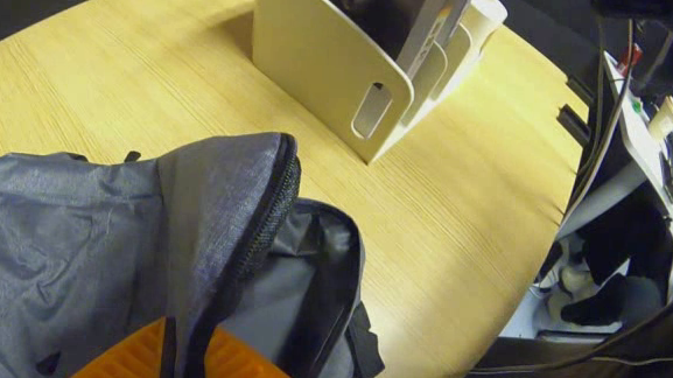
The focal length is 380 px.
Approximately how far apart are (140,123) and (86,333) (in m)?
0.265

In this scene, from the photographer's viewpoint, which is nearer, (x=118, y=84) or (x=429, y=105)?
(x=118, y=84)

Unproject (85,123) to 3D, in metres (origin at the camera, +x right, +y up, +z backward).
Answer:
(-0.276, 0.087, -0.343)

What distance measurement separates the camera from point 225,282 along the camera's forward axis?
0.428 feet

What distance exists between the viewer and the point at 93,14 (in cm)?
42.8

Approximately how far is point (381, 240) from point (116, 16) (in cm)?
51.2

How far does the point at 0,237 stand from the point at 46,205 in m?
0.055

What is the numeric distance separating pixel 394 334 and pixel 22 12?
68.3 cm

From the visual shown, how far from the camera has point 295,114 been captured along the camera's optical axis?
1.415ft

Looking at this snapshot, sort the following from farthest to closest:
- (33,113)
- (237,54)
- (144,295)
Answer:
1. (237,54)
2. (33,113)
3. (144,295)

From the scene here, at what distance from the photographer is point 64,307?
0.719 feet

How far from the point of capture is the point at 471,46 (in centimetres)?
43.8

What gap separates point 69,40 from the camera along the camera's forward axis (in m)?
0.391

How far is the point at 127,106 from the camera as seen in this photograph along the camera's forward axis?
370 mm

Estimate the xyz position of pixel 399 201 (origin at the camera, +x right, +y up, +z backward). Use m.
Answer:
(0.072, -0.015, -0.416)

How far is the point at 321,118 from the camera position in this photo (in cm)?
43.5

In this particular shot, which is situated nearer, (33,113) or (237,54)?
(33,113)
